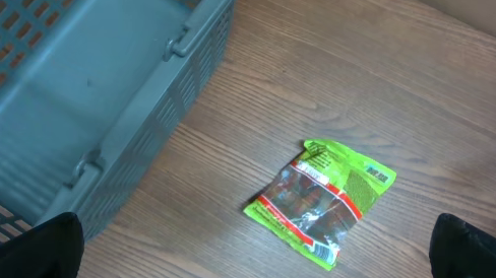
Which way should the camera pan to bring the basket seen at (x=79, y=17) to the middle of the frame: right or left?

left

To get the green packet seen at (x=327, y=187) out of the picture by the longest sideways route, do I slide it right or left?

left

